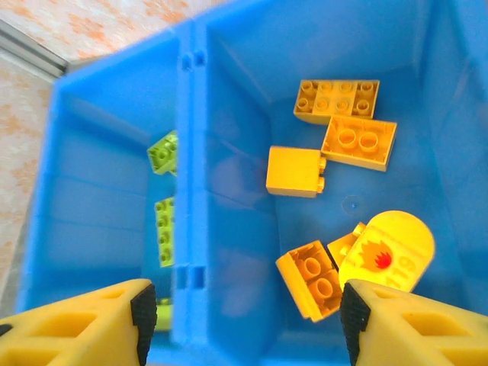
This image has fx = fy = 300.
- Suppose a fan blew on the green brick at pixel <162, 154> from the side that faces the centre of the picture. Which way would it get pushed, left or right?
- left
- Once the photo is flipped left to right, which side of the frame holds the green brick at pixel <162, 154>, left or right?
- right
